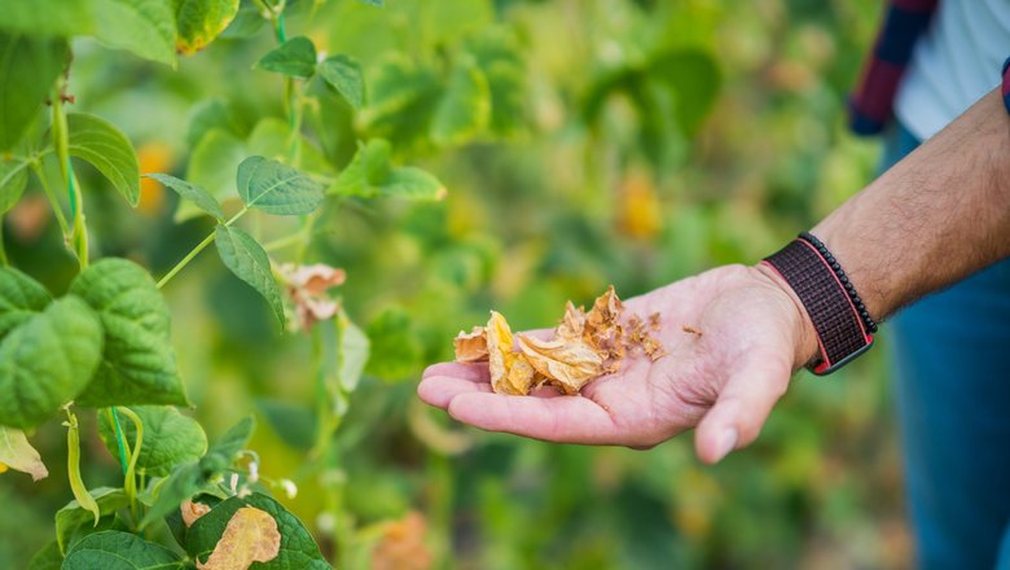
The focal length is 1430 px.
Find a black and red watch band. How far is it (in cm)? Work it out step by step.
Position in the image: (825, 302)
Opposite edges: (795, 240), (853, 358)
Size in the image = sqrt((853 - 795)**2 + (358 - 240)**2) = 131 px
Physical size ~ 6.1 cm
Depth = focal length * physical size / size in the image = 1430 * 6.1 / 131 = 66.6 cm
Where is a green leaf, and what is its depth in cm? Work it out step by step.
Position in the image: (130, 337)
Opposite edges: (112, 258), (144, 403)
Size in the image = sqrt((144 - 112)**2 + (403 - 258)**2) = 148 px
Physical size ~ 5.4 cm
Depth = focal length * physical size / size in the image = 1430 * 5.4 / 148 = 52.2 cm
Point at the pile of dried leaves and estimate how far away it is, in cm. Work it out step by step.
Position in the image: (562, 350)
Opposite edges: (456, 360), (658, 329)
Size in the image = sqrt((658 - 456)**2 + (360 - 329)**2) = 204 px
Physical size ~ 9.7 cm
Depth = focal length * physical size / size in the image = 1430 * 9.7 / 204 = 68.0 cm
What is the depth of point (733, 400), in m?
0.568
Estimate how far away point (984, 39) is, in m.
0.734
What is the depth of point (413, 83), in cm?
83.4
